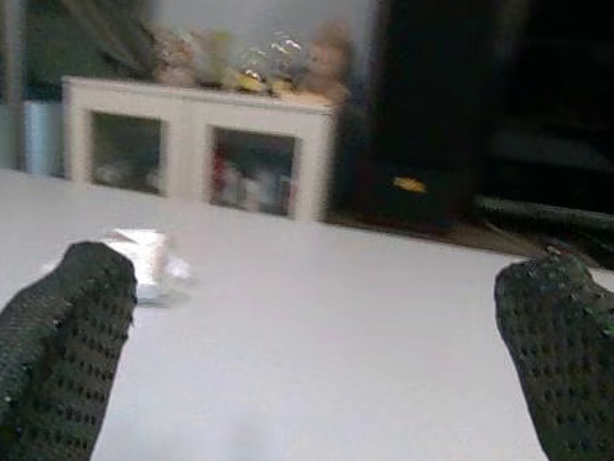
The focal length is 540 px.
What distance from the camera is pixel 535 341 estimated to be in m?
0.091

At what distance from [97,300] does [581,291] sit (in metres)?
0.073

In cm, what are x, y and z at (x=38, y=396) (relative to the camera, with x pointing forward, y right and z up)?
(6.3, -3.2, -2.0)

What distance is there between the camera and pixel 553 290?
0.288ft

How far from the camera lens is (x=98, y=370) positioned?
0.274ft

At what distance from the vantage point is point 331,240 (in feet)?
2.866

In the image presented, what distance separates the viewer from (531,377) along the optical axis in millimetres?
93

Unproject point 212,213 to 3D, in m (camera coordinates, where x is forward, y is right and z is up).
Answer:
(0.931, -0.163, 0.030)

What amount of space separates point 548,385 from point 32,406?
75mm

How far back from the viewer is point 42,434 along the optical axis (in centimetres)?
6.5

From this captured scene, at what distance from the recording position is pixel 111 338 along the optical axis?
0.293 feet

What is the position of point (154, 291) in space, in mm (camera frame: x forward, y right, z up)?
(564, -160, -64)

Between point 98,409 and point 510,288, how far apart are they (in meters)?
0.074

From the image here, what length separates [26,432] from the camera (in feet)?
0.201

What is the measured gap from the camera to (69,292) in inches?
2.97

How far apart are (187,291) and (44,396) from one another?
0.537 metres
